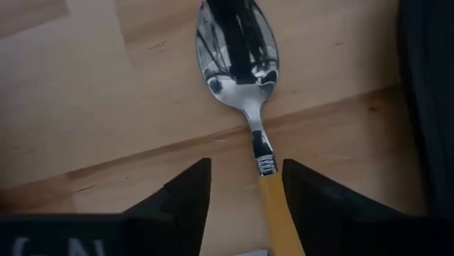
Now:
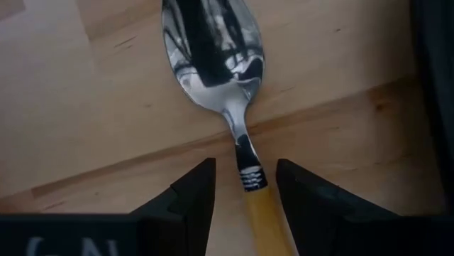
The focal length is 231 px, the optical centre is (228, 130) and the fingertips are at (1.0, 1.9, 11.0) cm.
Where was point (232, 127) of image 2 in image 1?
[250, 122]
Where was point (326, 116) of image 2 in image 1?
[328, 115]
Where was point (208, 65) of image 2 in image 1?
[233, 69]
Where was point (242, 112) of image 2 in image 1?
[258, 109]
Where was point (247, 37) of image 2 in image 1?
[269, 52]
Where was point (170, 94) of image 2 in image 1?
[197, 92]
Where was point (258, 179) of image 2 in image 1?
[271, 165]
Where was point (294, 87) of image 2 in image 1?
[302, 89]
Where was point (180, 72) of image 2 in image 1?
[208, 74]
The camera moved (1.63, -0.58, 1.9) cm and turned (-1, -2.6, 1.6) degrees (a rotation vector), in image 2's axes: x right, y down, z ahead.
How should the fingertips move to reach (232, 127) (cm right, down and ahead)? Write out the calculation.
Same point in image 1: (250, 122)
Lens distortion: small
Without the rotation = (250, 122) rotated by (1, 2.6, -1.6) degrees = (260, 117)
Disparity in x = 260 - 232 = 28 px
Pixels from centre = 260 - 228 = 32 px
Depth = (focal length * move right - pixels from centre * move ahead) / disparity = (231 * 1.63 - 32 * 1.9) / 28 = (376.53 - 60.8) / 28 = 315.73 / 28 = 11.3 cm
Right of the camera = (x - centre x) * depth / focal length = (232 - 228) * 11.3 / 231 = 0.2 cm
Down from the camera = (y - centre y) * depth / focal length = (127 - 130) * 11.3 / 231 = -0.1 cm
From the fingertips = (right, down, depth) - fingertips = (0.2, -0.1, 11.3) - (1.0, 1.9, 11.0) = (-0.8, -2.0, 0.3) cm
Between the fingers? maybe
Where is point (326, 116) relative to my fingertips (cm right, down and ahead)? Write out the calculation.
Same point in image 1: (328, 115)
Lens distortion: small
Without the rotation = (328, 115) rotated by (1, 2.6, -1.6) degrees = (340, 108)
Disparity in x = 340 - 326 = 14 px
Pixels from centre = 340 - 228 = 112 px
Depth = (focal length * move right - pixels from centre * move ahead) / disparity = (231 * 1.63 - 112 * 1.9) / 14 = (376.53 - 212.8) / 14 = 163.73 / 14 = 11.7 cm
Right of the camera = (x - centre x) * depth / focal length = (326 - 228) * 11.7 / 231 = 5.0 cm
Down from the camera = (y - centre y) * depth / focal length = (116 - 130) * 11.7 / 231 = -0.7 cm
From the fingertips = (right, down, depth) - fingertips = (5.0, -0.7, 11.7) - (1.0, 1.9, 11.0) = (4.0, -2.6, 0.7) cm
Between the fingers? no
